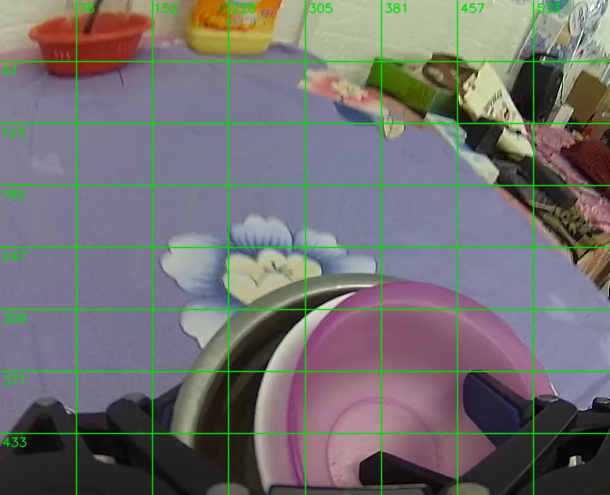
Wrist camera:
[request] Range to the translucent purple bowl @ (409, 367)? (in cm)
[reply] 13.8
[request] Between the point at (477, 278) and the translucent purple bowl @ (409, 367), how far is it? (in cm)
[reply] 20.7
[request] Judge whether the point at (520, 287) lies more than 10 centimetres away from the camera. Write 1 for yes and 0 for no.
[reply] 1
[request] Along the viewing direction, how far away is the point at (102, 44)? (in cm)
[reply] 42.2
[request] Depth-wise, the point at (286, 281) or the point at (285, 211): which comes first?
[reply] point at (286, 281)
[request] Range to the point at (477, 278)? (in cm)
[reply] 31.6
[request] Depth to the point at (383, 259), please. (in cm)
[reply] 30.4
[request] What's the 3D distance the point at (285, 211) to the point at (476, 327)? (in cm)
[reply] 20.8
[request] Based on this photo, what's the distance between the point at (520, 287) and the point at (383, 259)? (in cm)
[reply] 13.3
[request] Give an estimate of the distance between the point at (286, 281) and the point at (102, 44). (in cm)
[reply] 40.5
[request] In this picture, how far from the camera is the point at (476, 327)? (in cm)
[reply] 13.6
